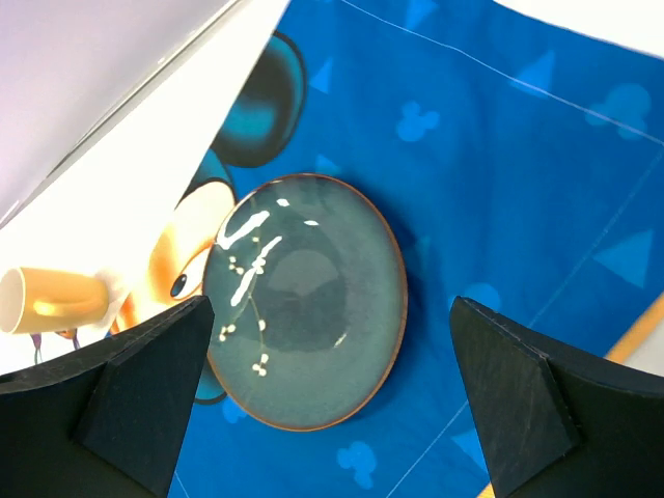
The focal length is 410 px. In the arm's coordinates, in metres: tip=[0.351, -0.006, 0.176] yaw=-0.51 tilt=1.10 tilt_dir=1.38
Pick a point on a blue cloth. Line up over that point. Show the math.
Blue cloth: pixel (499, 132)
Going straight down, the gripper lands at: (456, 307)
Gap right in the picture ~ 0.037 m
Gap up in the picture ~ 0.124 m
Picture right, in the arm's axes = (cos(yaw), sin(yaw)) = (cos(-0.51), sin(-0.51)) = (0.873, -0.488)
Picture up, in the arm's axes = (-sin(yaw), cos(yaw)) = (0.488, 0.873)
Move = gap right * picture right + gap up * picture up = 0.037 * (0.873, -0.488) + 0.124 * (0.488, 0.873) = (0.093, 0.090) m
Target = tip + move = (0.351, -0.006) + (0.093, 0.090) = (0.444, 0.084) m
Distance to move = sqrt(0.093**2 + 0.090**2) = 0.129 m
Lined up to begin with (within 0.02 m)? 0.129 >= 0.02, so no
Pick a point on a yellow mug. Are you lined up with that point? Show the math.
Yellow mug: pixel (39, 300)
Going straight down, the gripper lands at: (456, 307)
Gap right in the picture ~ -0.437 m
Gap up in the picture ~ 0.009 m
Picture right, in the arm's axes = (cos(yaw), sin(yaw)) = (cos(-0.51), sin(-0.51)) = (0.873, -0.488)
Picture up, in the arm's axes = (-sin(yaw), cos(yaw)) = (0.488, 0.873)
Move = gap right * picture right + gap up * picture up = -0.437 * (0.873, -0.488) + 0.009 * (0.488, 0.873) = (-0.377, 0.221) m
Target = tip + move = (0.351, -0.006) + (-0.377, 0.221) = (-0.026, 0.215) m
Distance to move = sqrt((-0.377)**2 + 0.221**2) = 0.437 m
Lined up (within 0.02 m)? 0.437 >= 0.02, so no
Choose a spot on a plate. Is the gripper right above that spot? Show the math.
Plate: pixel (305, 277)
Going straight down, the gripper lands at: (456, 307)
Gap right in the picture ~ -0.128 m
Gap up in the picture ~ 0.027 m
Picture right, in the arm's axes = (cos(yaw), sin(yaw)) = (cos(-0.51), sin(-0.51)) = (0.873, -0.488)
Picture up, in the arm's axes = (-sin(yaw), cos(yaw)) = (0.488, 0.873)
Move = gap right * picture right + gap up * picture up = -0.128 * (0.873, -0.488) + 0.027 * (0.488, 0.873) = (-0.099, 0.086) m
Target = tip + move = (0.351, -0.006) + (-0.099, 0.086) = (0.252, 0.080) m
Distance to move = sqrt((-0.099)**2 + 0.086**2) = 0.131 m
Lined up (within 0.02 m)? 0.131 >= 0.02, so no
